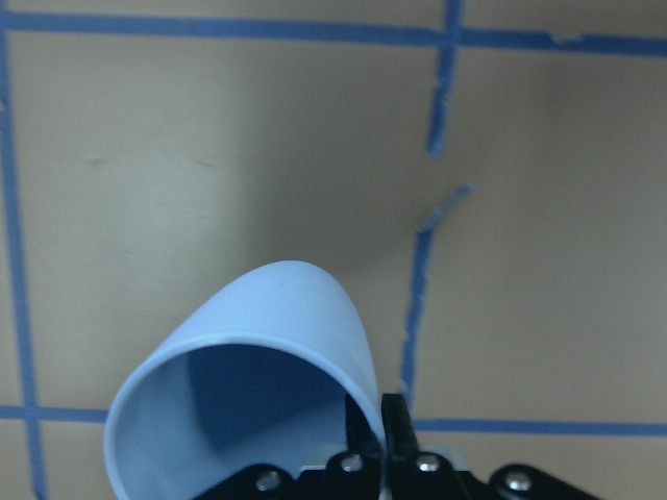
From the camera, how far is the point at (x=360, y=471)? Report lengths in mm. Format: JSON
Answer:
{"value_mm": 115}
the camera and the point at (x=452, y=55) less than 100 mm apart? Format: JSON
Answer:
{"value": false}
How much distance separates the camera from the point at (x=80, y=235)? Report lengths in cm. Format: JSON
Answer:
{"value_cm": 27.5}
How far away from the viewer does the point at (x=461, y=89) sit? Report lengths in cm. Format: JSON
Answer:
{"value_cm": 25.5}
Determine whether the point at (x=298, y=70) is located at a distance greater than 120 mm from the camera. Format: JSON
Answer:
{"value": true}
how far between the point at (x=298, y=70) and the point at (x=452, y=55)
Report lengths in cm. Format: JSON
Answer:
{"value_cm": 8.1}
